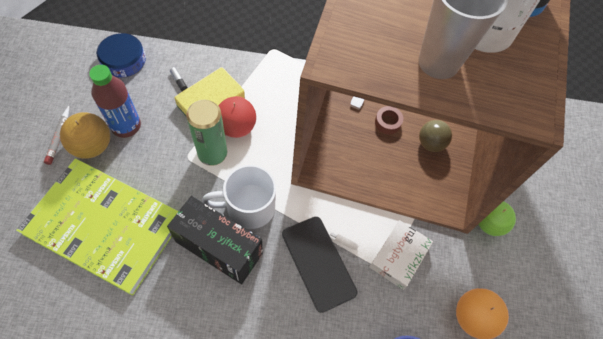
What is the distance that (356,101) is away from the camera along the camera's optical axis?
922mm

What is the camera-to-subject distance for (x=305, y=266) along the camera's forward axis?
79.0 cm

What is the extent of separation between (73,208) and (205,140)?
0.795ft

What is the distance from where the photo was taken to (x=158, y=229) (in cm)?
79.0

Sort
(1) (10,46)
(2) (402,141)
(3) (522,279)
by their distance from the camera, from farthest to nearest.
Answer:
(1) (10,46), (2) (402,141), (3) (522,279)

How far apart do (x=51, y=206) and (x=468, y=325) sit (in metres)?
0.67

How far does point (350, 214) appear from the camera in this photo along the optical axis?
843 millimetres

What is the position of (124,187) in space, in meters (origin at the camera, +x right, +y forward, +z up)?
(-0.294, 0.818, -0.031)

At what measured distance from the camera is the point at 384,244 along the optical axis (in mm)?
794

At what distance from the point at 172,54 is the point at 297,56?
83.0 centimetres

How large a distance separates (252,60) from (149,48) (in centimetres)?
20.6

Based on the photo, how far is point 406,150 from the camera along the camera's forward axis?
892mm

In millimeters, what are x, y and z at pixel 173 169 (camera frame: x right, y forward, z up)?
(-224, 863, 1)

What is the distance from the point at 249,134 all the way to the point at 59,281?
0.39 meters

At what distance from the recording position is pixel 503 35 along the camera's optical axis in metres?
0.59

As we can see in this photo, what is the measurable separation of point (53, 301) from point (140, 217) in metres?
0.18

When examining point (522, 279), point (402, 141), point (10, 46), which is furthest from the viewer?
point (10, 46)

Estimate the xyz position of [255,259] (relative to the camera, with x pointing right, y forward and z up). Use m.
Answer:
(-0.072, 0.773, -0.142)

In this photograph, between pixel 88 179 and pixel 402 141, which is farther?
pixel 402 141

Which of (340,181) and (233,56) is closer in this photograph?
(340,181)

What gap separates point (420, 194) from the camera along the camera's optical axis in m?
0.85

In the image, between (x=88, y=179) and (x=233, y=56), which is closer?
(x=88, y=179)

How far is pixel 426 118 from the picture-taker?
3.037 feet
